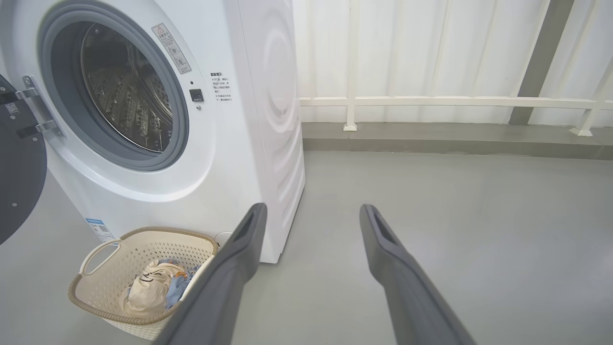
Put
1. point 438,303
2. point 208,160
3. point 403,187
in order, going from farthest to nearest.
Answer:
point 403,187
point 208,160
point 438,303

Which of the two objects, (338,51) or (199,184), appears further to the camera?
(338,51)

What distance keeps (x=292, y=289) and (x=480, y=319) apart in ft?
1.44

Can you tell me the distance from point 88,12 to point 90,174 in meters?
0.38

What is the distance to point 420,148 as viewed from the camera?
1177 mm

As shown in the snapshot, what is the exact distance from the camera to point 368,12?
3.487 feet

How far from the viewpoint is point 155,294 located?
554mm

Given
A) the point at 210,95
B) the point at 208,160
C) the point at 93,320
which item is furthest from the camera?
the point at 93,320

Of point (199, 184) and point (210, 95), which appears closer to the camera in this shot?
point (210, 95)

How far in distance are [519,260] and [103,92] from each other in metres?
1.21

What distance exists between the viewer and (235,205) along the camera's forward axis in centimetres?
54.7

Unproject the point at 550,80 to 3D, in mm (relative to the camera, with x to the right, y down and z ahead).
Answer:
(1183, -533, 1061)

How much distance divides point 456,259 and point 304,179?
1.949 feet

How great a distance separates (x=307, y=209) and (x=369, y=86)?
31.28 inches

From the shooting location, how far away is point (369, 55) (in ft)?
3.81

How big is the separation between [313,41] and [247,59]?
37.19 inches

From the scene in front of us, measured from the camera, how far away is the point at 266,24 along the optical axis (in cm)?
48.3

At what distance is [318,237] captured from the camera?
2.480 ft

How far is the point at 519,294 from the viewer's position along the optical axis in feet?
1.79

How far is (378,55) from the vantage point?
3.775 feet

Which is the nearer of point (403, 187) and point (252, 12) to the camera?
point (252, 12)

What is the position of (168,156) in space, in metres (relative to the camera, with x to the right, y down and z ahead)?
(-0.305, -0.077, 0.524)

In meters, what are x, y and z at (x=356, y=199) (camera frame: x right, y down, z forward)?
(0.199, 0.030, 0.909)
